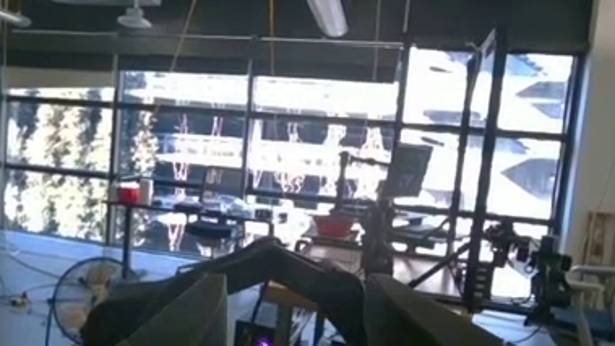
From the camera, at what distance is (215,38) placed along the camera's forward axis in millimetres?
4698

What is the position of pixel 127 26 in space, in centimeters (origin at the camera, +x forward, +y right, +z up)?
(470.6, -163.8, 132.2)

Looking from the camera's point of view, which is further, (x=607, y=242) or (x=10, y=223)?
(x=10, y=223)

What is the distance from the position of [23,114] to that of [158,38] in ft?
5.087

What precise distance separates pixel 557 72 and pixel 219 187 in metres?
2.964

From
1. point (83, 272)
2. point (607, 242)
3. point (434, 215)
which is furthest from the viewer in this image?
point (607, 242)

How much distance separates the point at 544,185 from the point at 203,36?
10.434 ft

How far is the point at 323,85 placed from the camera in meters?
4.571

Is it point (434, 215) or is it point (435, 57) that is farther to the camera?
point (435, 57)

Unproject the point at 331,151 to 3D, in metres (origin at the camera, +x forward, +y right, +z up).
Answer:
(4.530, 0.194, 0.173)

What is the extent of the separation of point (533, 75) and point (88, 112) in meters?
3.935

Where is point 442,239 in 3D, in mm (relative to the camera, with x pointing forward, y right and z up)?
(3254, 806, -407)

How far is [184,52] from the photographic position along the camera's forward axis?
4.735 metres

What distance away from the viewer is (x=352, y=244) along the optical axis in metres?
2.426

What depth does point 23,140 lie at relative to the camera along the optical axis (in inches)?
193.08

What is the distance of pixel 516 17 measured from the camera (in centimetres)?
448.1

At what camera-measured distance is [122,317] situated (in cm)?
57.6

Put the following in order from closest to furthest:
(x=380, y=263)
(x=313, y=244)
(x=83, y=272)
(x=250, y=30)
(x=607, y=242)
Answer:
(x=380, y=263)
(x=313, y=244)
(x=83, y=272)
(x=607, y=242)
(x=250, y=30)

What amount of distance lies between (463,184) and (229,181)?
1.974m

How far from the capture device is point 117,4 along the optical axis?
15.346 ft

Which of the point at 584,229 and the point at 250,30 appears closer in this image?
the point at 584,229

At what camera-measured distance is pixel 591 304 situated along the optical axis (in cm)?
292.8

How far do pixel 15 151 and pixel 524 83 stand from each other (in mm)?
4697
